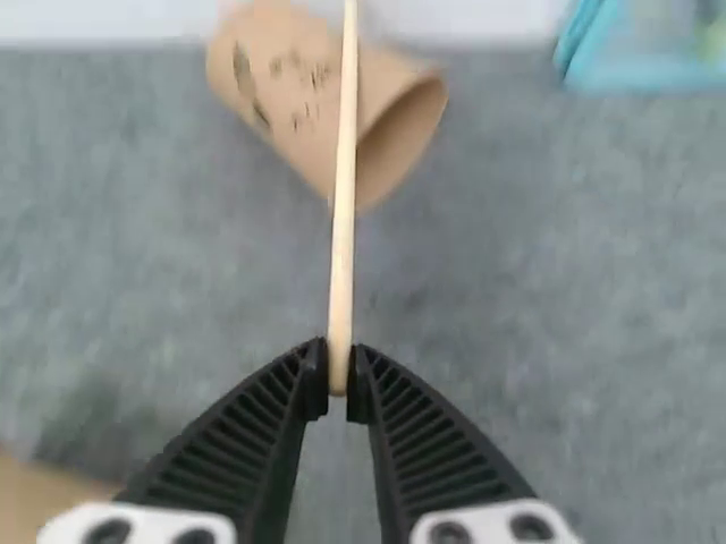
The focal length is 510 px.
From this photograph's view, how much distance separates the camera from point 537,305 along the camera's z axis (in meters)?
0.246

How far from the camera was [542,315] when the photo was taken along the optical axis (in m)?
0.245

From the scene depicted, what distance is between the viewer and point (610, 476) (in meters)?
0.227

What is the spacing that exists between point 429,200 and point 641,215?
116 millimetres

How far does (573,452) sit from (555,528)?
169mm

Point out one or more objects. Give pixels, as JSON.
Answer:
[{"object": "paper cup", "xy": [329, 109]}]

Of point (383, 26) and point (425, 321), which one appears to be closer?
point (425, 321)

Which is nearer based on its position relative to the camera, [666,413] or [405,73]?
[405,73]

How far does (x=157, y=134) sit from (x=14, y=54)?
0.269ft

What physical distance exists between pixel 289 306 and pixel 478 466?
14.8 cm

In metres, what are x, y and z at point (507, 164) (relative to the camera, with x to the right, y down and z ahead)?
(0.070, -0.057, 0.269)

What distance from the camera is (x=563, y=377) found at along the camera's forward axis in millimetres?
237

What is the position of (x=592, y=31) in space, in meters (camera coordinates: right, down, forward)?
(0.114, -0.126, 0.268)

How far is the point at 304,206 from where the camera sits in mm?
243

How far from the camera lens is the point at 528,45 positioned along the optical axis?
0.298m

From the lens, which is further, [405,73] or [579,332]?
[579,332]

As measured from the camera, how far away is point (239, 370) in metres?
0.215

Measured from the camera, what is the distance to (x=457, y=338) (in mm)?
234
